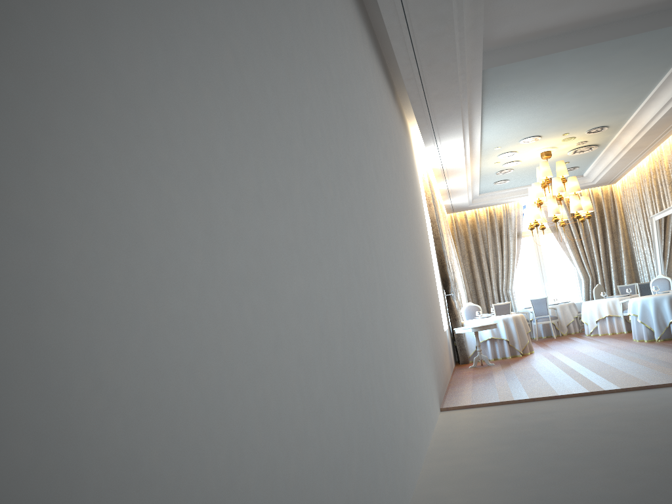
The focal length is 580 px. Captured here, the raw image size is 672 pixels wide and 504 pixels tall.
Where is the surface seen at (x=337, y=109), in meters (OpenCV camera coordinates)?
(0.01, -0.89, 3.63)

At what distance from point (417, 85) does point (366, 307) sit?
486 centimetres

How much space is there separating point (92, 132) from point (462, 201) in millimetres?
15937

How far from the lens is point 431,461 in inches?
187

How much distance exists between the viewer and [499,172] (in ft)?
47.5

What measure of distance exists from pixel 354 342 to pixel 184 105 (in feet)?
5.75

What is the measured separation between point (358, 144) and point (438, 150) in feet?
23.2

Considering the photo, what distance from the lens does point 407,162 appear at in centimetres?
854

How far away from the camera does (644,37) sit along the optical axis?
25.3ft

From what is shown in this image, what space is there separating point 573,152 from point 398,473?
1178cm

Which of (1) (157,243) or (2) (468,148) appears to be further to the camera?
(2) (468,148)

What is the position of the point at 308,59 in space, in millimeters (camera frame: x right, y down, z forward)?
(-142, -1007, 3042)

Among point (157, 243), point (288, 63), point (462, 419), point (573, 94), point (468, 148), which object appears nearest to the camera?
point (157, 243)

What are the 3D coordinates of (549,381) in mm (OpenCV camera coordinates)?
(2875, 1744, 7832)

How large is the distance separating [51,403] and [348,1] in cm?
488

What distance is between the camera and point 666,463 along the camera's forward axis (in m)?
3.81

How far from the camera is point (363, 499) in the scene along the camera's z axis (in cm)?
260

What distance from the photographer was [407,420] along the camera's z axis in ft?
14.1

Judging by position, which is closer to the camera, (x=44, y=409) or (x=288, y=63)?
(x=44, y=409)

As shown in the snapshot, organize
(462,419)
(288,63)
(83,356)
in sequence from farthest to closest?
1. (462,419)
2. (288,63)
3. (83,356)

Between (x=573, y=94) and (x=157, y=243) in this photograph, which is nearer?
(x=157, y=243)

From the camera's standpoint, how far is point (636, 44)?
26.0 ft

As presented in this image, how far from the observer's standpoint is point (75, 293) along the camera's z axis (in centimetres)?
95
